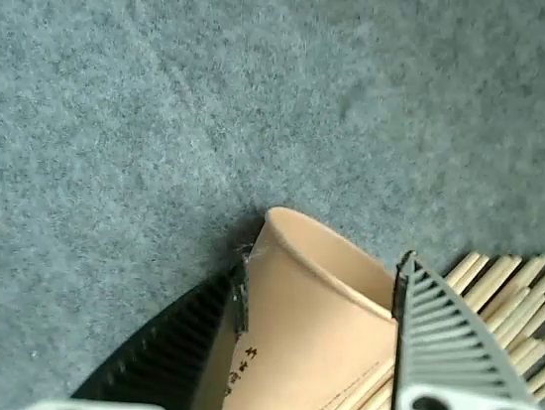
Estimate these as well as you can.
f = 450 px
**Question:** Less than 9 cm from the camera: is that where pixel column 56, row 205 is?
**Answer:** No.

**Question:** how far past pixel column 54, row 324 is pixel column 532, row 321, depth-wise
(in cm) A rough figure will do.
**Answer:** 3 cm.

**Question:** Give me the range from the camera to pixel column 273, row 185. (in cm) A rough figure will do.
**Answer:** 20 cm.

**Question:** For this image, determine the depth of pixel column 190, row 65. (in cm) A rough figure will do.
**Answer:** 19 cm.

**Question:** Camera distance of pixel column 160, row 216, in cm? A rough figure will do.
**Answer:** 20 cm.

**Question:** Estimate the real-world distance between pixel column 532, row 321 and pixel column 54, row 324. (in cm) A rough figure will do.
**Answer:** 24 cm.

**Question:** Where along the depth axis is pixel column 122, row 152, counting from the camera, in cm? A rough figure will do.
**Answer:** 19 cm.

